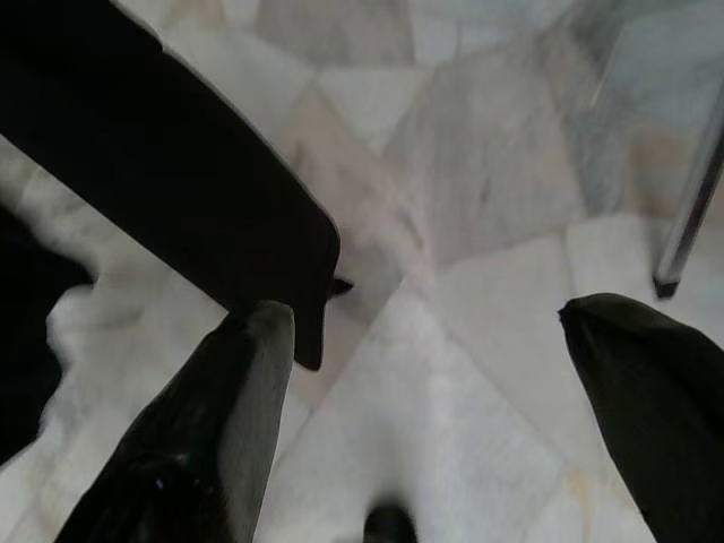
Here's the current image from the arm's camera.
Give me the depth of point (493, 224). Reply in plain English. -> Seen from the camera, point (493, 224) lies at a depth of 66.7 cm.
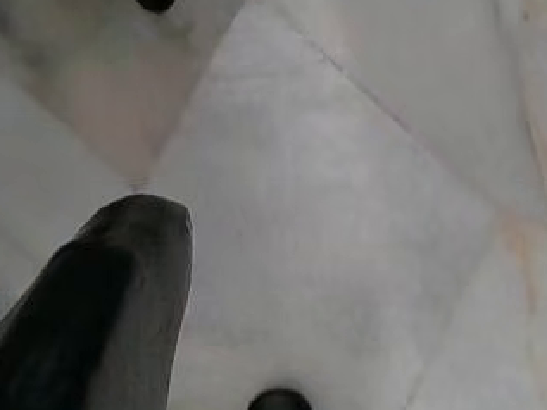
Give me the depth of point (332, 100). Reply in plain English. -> Seen from the camera, point (332, 100) lies at a depth of 67.9 cm.
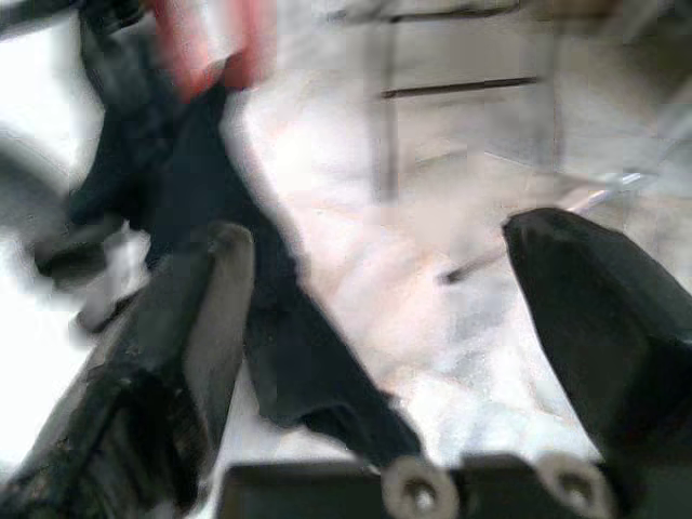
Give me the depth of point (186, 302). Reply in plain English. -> Seen from the camera, point (186, 302) lies at a depth of 6.4 cm.
